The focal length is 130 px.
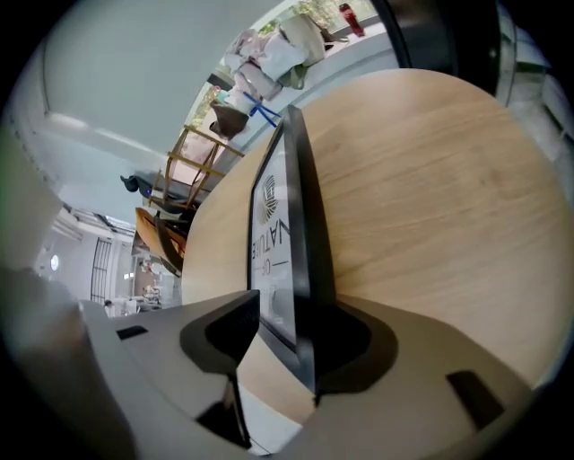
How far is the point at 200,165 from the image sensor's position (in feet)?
2.030

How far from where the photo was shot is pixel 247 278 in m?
0.154

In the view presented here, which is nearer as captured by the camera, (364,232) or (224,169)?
(364,232)

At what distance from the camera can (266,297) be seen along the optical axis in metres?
0.115

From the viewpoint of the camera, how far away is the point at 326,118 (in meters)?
0.166

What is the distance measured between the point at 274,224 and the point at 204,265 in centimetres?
34.2

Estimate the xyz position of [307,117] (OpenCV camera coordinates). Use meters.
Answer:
(0.034, -0.191, 0.197)

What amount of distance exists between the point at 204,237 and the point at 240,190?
0.223 metres

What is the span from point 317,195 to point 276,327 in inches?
4.24

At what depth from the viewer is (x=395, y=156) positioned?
0.319 ft

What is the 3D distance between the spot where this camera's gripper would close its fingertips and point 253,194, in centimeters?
12.5

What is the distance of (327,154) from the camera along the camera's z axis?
15.1 cm

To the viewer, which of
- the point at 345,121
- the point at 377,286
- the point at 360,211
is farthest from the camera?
the point at 345,121

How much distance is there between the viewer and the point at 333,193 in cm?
13.5

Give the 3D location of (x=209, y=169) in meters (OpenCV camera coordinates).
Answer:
(-0.433, -0.320, 0.658)

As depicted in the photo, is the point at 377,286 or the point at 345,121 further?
the point at 345,121

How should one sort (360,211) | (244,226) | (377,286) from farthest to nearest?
(244,226)
(360,211)
(377,286)

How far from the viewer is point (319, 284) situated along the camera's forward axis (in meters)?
0.064

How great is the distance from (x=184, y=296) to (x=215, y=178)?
104.6cm

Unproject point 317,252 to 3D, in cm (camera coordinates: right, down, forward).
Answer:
(1.6, 1.3, 6.9)

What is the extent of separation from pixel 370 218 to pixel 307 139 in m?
0.085

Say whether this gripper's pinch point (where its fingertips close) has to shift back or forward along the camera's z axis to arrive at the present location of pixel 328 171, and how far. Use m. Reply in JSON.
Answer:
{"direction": "forward", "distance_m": 0.039}

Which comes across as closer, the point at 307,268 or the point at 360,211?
the point at 307,268

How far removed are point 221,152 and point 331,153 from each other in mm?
1013

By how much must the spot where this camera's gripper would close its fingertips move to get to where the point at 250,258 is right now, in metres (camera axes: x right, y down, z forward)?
(-0.037, -0.016, 0.050)

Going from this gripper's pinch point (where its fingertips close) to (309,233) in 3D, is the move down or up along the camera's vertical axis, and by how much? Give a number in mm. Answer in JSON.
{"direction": "up", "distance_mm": 50}

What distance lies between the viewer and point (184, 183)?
3.635 feet
